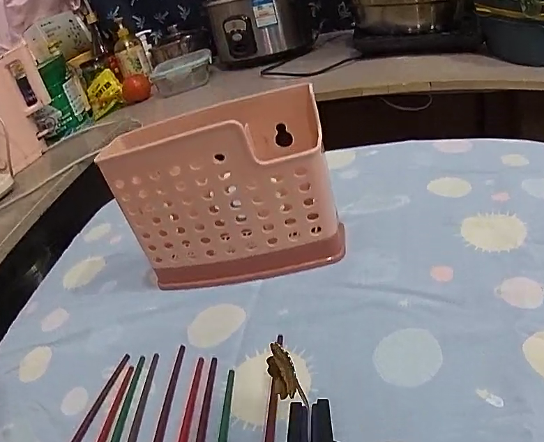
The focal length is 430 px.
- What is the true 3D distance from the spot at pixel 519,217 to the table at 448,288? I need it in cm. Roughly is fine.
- ~13 cm
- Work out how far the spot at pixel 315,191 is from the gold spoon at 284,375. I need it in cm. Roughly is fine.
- That's roughly 15 cm.
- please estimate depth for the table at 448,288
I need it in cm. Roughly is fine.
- It's roughly 31 cm from the lens.
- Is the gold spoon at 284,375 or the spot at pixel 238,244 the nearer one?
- I'd say the gold spoon at 284,375.
